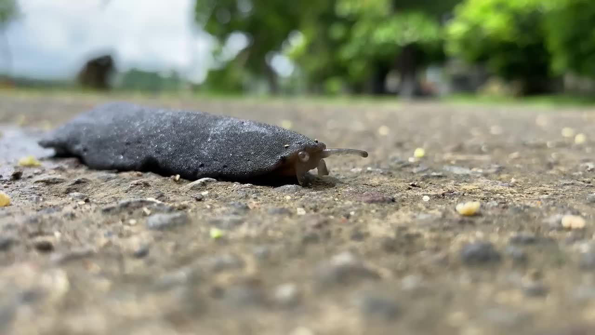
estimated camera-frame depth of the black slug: 0.107 metres.
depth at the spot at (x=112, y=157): 0.116 metres.
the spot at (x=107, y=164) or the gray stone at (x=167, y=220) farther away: The spot at (x=107, y=164).
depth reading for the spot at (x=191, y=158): 0.106 metres.
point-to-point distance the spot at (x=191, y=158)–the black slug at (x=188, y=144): 0.003 metres.
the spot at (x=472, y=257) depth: 0.074 metres.
